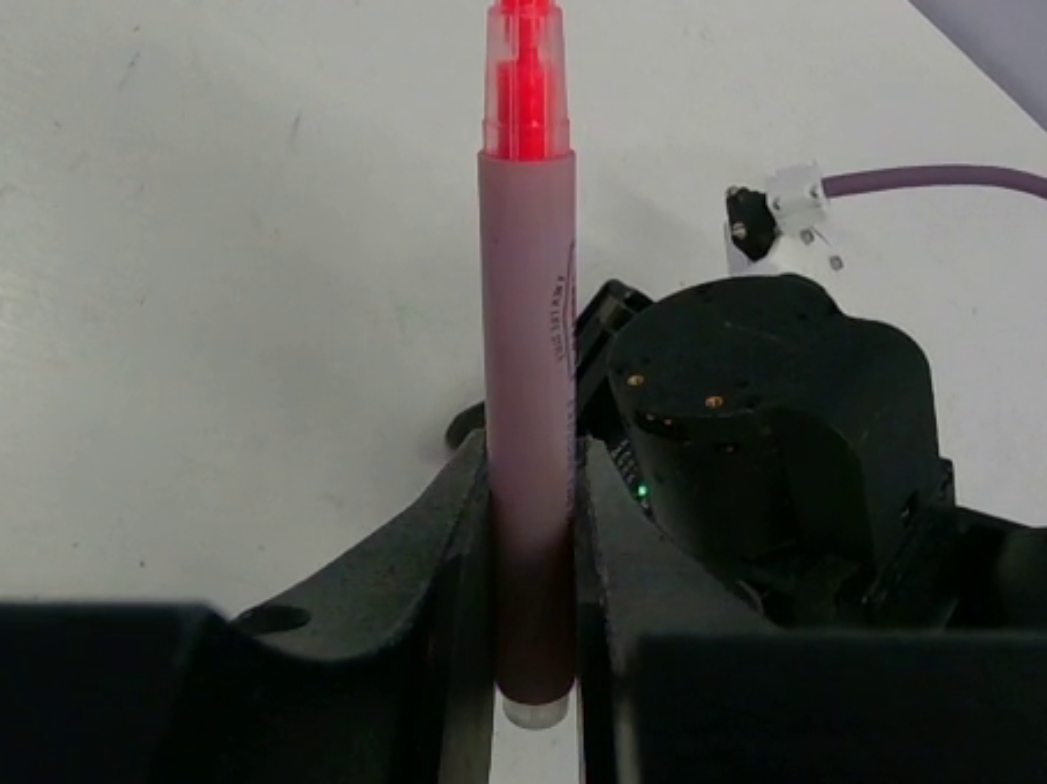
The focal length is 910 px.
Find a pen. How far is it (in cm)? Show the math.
Position in the image: (524, 178)
Edges: (482, 315), (572, 312)
Apparent span = √((572 − 482)² + (315 − 312)²) = 90 px
Actual span ≈ 1.0 cm
Depth = focal length × actual span ÷ apparent span = 910 × 1.0 ÷ 90 = 10.1 cm
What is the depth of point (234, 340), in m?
0.352
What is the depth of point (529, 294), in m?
0.101
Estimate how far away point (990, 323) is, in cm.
70.2
